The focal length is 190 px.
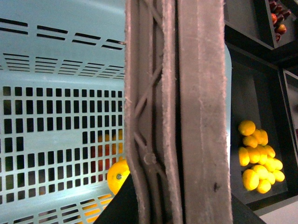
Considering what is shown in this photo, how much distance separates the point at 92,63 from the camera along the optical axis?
0.786 ft

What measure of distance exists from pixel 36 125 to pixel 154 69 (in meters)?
0.268

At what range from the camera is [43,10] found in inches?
4.88

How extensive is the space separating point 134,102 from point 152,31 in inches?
1.10

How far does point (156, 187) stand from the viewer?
6.9 centimetres

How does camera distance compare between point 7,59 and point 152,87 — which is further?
point 7,59

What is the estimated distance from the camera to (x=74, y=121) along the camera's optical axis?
0.307 m

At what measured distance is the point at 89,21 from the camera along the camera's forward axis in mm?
140

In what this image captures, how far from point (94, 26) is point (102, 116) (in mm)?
203

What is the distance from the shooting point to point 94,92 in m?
0.324

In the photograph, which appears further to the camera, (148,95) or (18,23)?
(18,23)

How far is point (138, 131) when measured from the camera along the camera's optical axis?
0.244 ft

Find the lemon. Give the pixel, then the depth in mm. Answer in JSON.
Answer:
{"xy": [119, 176], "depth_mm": 299}

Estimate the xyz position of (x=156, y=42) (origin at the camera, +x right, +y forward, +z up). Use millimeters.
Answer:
(3, 73, 28)

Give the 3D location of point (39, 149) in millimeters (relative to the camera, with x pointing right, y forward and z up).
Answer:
(-166, 279, -53)

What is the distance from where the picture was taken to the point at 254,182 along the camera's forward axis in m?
0.746

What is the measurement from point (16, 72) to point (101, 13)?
19.8 cm

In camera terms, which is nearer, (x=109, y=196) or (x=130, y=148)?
(x=130, y=148)
